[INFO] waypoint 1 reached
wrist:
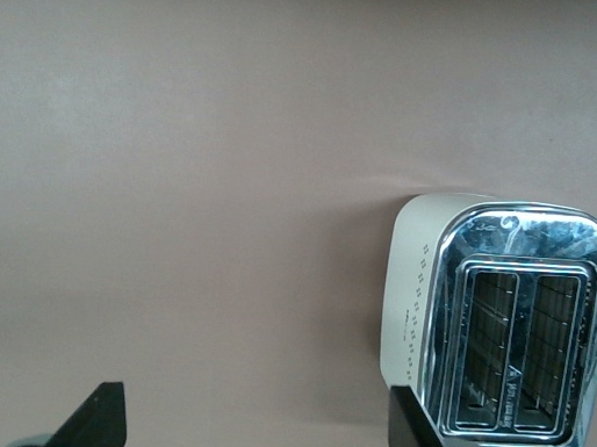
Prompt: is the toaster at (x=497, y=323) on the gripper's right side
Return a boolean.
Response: True

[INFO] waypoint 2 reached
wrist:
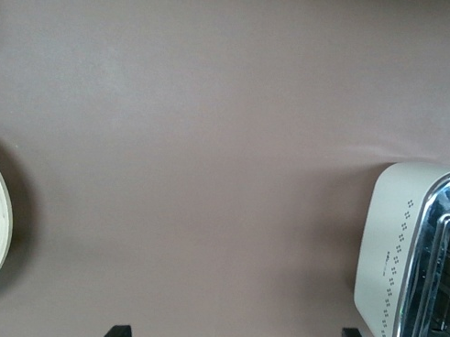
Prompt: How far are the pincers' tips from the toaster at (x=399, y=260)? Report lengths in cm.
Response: ~28.7 centimetres

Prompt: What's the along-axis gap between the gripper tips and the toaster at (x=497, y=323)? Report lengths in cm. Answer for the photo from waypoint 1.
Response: ~21.6 centimetres

